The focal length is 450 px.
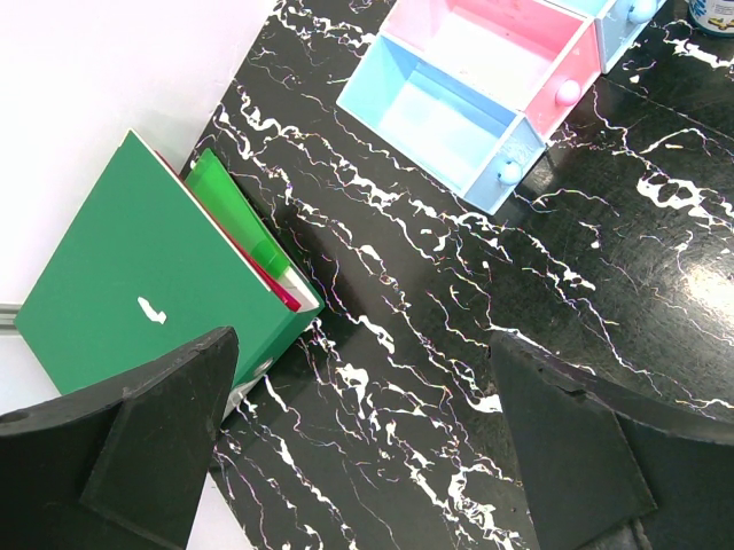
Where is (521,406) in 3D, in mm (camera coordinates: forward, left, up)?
(121, -41, -35)

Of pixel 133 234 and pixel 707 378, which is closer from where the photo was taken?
pixel 707 378

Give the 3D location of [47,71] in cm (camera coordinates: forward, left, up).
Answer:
(46.3, 33.6, 21.7)

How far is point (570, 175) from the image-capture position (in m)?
0.37

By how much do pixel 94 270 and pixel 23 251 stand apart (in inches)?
5.30

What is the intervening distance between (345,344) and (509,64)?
31.3 centimetres

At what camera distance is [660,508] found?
0.211 feet

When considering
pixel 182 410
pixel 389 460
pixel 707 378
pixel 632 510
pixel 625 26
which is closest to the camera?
pixel 632 510

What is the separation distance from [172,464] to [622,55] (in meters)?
0.42

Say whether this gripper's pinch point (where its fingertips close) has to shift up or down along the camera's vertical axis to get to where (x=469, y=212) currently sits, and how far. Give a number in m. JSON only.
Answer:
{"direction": "up", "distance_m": 0.081}

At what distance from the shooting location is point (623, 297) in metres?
0.34

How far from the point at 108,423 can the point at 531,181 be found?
381mm

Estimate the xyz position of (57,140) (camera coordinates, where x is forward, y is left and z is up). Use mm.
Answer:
(509, 358, 160)

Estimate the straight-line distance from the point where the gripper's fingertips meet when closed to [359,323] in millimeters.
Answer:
315

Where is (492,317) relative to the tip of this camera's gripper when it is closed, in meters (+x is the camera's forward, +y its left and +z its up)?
(0.244, -0.111, -0.015)

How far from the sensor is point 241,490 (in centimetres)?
52.1

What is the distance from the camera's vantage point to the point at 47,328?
54.4 cm

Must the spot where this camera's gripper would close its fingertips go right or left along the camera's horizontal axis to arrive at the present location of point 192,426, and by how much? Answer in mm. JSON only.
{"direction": "left", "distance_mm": 43}

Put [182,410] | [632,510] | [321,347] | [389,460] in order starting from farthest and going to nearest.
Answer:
[321,347]
[389,460]
[182,410]
[632,510]

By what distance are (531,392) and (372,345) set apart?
0.34 metres

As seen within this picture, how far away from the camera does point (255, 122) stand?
0.58 m

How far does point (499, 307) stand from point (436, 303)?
0.06m

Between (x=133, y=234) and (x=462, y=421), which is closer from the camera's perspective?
(x=462, y=421)

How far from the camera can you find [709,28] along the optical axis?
32.9 centimetres

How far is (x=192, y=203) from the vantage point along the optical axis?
1.496 ft

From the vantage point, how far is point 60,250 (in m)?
0.53

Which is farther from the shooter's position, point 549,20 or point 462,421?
point 462,421
